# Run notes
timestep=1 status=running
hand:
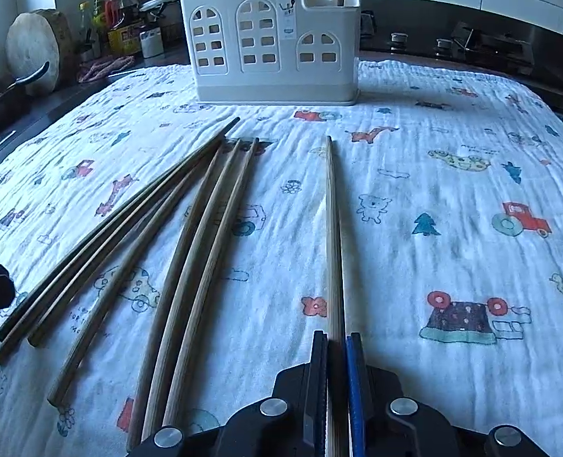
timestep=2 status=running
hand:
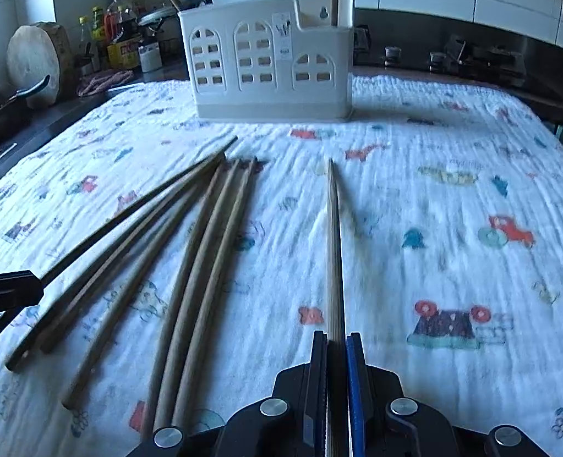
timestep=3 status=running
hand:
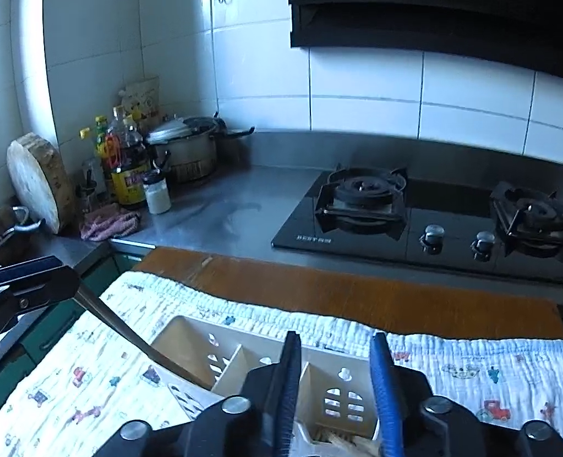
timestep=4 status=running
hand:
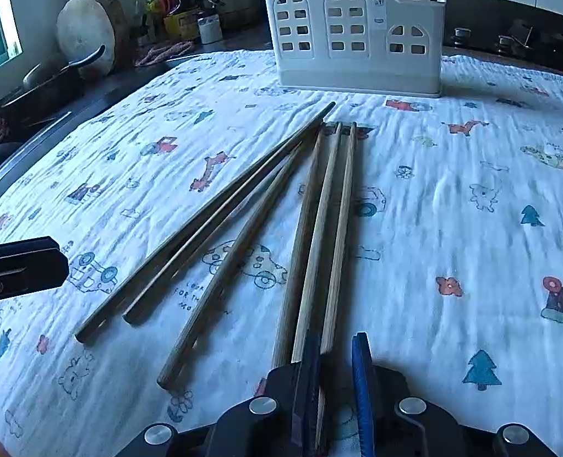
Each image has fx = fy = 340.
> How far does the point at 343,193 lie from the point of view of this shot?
19.6cm
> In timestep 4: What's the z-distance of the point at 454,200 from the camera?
18.4cm
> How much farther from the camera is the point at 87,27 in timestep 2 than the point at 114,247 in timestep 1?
65.4cm
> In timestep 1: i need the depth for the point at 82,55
80.6cm
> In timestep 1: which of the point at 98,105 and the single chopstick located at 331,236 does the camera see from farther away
the point at 98,105
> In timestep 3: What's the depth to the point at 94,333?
47.5cm
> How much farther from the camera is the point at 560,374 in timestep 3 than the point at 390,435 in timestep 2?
23.2cm
